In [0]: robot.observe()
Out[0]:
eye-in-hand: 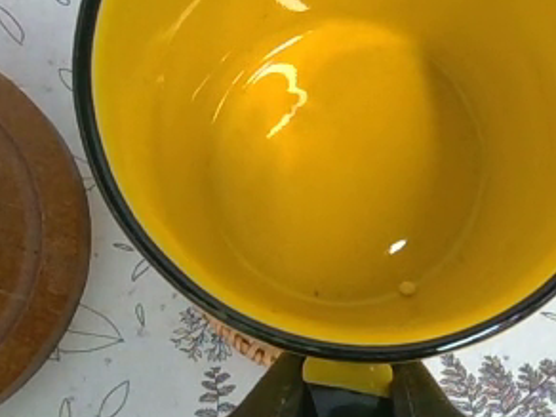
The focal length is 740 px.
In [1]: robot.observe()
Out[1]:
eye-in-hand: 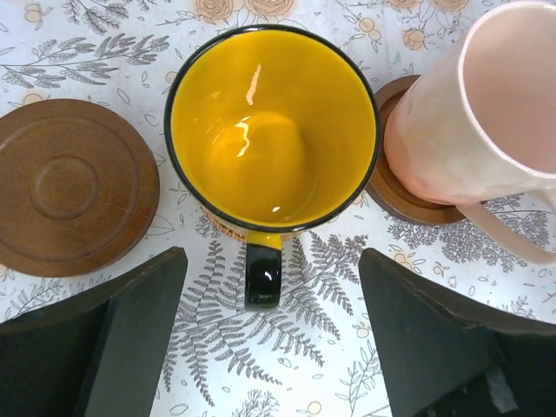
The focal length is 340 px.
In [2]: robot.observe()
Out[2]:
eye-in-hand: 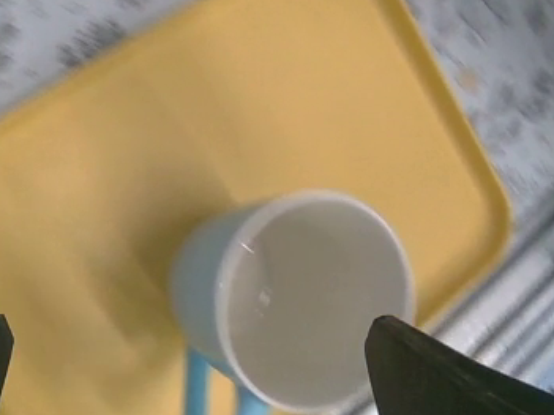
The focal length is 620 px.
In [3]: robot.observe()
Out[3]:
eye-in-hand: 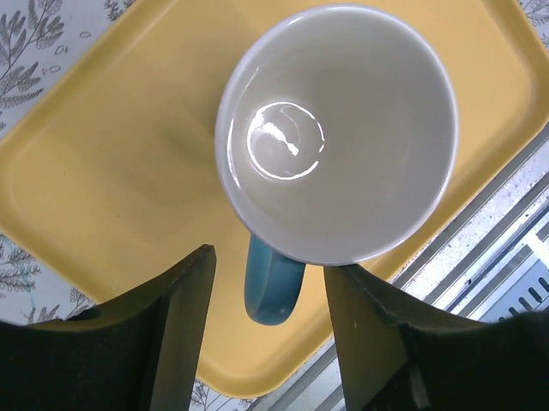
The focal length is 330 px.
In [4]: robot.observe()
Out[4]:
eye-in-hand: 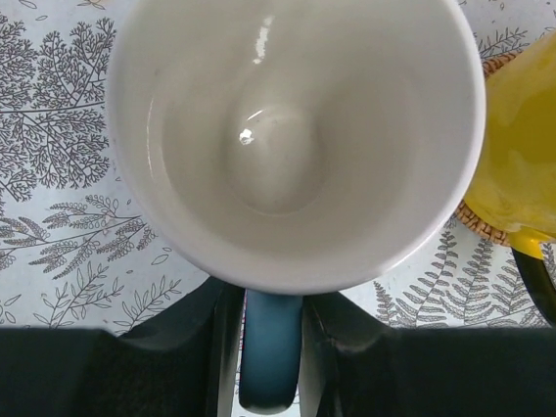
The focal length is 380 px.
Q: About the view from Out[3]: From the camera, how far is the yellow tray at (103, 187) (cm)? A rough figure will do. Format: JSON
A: {"estimate_cm": 19}
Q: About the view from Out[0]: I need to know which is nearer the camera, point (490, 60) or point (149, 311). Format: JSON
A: {"estimate": "point (490, 60)"}
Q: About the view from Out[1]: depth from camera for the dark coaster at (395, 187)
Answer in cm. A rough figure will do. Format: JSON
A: {"estimate_cm": 23}
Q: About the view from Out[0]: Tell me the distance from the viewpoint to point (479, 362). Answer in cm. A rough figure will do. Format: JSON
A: {"estimate_cm": 21}
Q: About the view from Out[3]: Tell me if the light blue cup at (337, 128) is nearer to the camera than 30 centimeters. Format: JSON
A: {"estimate": true}
